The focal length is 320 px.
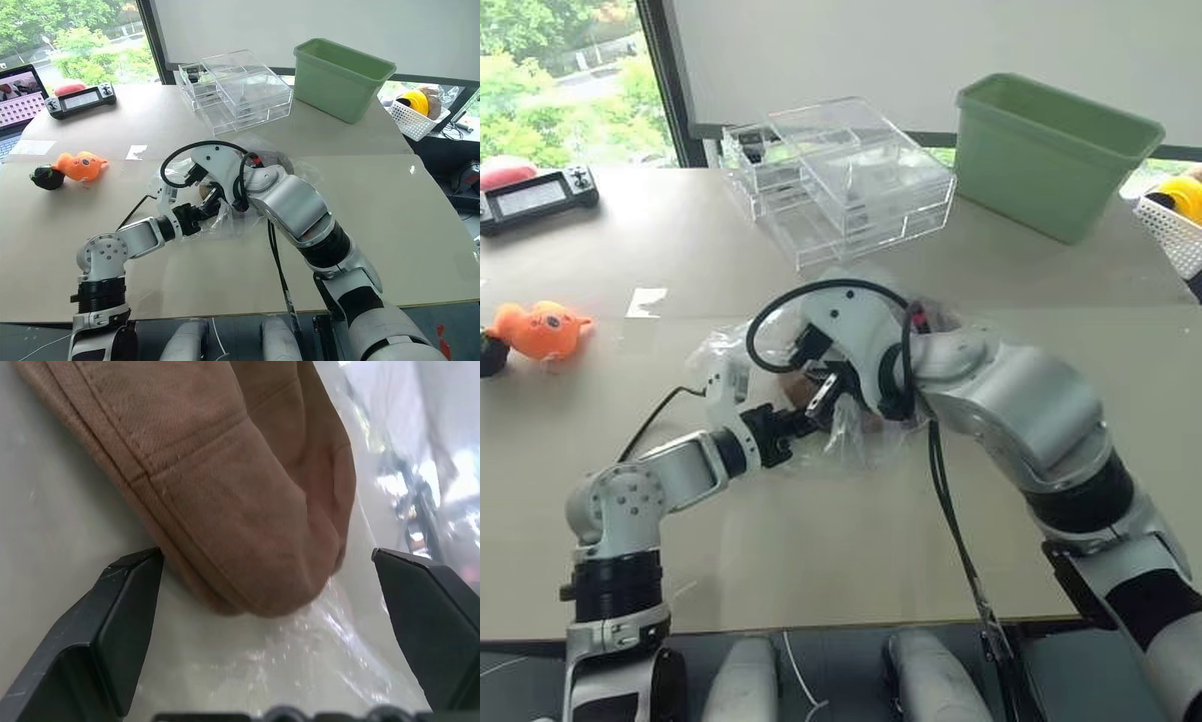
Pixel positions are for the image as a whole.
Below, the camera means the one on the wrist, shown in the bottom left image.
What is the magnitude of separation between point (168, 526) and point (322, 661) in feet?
0.383

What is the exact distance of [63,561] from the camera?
8.6cm

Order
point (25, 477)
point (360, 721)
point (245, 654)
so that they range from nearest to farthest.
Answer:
point (360, 721)
point (25, 477)
point (245, 654)

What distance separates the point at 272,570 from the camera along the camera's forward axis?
0.322 ft

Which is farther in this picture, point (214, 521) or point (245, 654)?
point (245, 654)

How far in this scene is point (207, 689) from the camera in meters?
0.108

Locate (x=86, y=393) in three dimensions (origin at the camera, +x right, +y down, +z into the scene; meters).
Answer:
(-0.035, -0.034, 0.072)

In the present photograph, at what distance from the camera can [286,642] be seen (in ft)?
0.474

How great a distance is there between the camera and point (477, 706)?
0.062 meters

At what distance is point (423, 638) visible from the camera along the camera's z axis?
7.8 centimetres

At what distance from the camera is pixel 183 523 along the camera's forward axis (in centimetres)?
8.4

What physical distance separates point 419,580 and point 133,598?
0.072 meters

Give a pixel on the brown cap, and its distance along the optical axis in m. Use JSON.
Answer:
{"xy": [227, 472], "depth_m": 0.089}

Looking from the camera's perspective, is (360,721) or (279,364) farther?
(279,364)

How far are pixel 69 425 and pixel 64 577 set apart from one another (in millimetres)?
40

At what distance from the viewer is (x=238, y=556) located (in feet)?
0.303

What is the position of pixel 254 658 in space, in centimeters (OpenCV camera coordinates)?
(0.6, 4.8, 12.8)
